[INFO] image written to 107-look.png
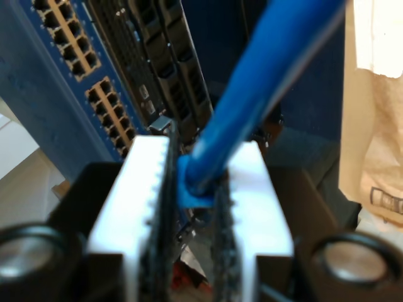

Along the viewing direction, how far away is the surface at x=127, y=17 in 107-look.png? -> It's 0.323 metres away.
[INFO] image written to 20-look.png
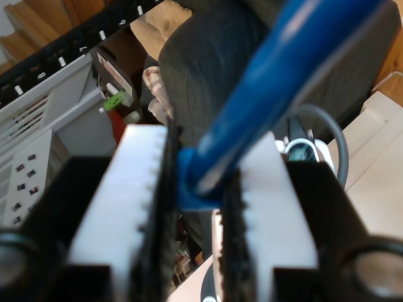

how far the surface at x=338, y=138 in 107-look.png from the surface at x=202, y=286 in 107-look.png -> About 3.508 metres apart.
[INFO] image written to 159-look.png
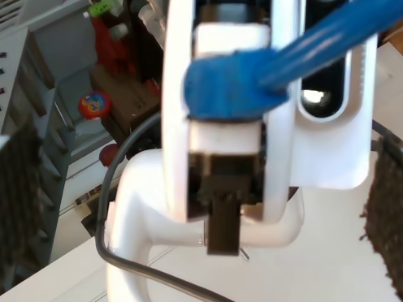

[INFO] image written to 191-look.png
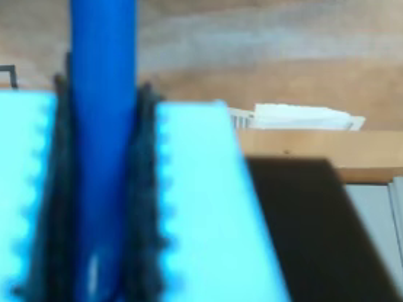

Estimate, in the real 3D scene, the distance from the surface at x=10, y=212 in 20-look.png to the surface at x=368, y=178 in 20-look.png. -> It comes to 2.622 metres.
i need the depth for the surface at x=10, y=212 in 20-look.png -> I'd say 3.370 metres.
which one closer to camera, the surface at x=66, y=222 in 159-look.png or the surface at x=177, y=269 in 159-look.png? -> That's the surface at x=177, y=269 in 159-look.png.
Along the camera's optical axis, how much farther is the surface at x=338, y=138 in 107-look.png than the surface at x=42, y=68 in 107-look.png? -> Approximately 0.229 metres.
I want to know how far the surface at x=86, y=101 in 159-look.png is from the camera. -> Close to 3.989 metres.
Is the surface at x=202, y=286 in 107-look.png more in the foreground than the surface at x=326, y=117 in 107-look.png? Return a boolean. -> false
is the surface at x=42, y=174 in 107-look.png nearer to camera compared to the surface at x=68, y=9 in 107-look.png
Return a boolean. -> false
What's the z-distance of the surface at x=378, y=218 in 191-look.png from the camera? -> Close to 2.024 metres.
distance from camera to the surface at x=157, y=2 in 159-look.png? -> The camera is 1.614 metres from the surface at x=157, y=2 in 159-look.png.
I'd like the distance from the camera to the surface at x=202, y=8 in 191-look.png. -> Maybe 0.429 metres.
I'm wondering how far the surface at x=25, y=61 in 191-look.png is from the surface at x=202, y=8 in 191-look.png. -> It's about 0.096 metres.
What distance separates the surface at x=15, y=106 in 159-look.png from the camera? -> Approximately 3.503 metres.
